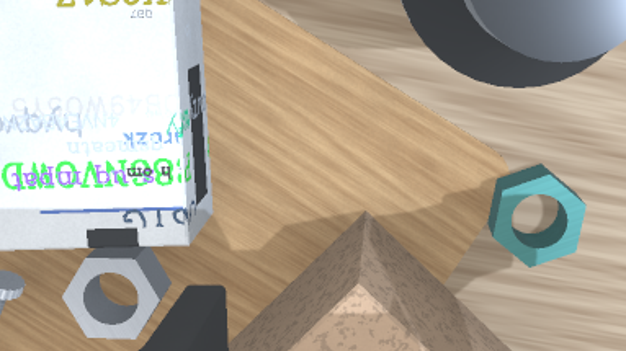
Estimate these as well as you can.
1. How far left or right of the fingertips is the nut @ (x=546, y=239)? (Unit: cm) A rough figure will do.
3 to the right
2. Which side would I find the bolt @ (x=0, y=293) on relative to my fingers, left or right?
left
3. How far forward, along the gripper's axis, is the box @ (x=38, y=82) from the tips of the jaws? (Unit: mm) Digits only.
59
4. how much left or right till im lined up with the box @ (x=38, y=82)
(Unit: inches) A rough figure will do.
4 to the left
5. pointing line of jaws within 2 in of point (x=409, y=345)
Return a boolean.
true
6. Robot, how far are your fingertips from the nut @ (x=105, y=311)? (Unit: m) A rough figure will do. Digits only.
0.14
